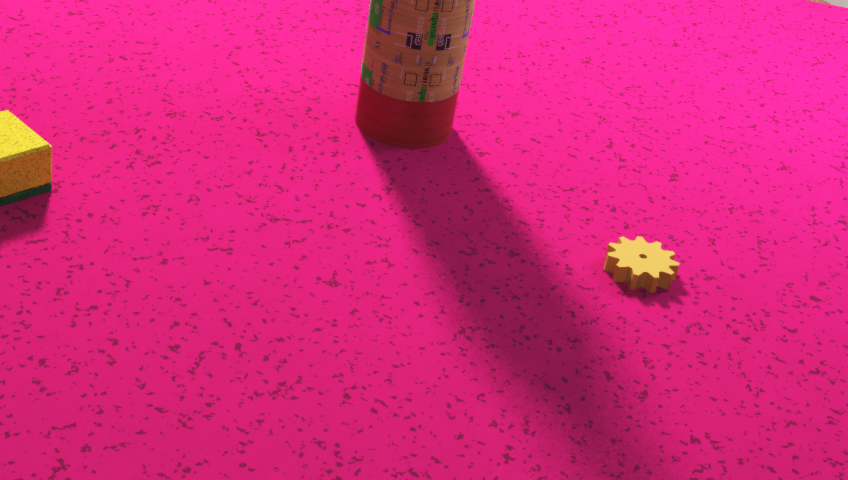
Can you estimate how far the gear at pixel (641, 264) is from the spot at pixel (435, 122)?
204 mm
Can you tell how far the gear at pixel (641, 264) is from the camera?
960 mm
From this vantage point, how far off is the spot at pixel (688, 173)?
1102 mm
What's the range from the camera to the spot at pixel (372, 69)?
1052 mm
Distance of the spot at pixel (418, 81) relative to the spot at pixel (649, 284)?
230 mm
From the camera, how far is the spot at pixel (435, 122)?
1067 mm
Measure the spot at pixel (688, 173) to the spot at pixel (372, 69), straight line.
259 mm
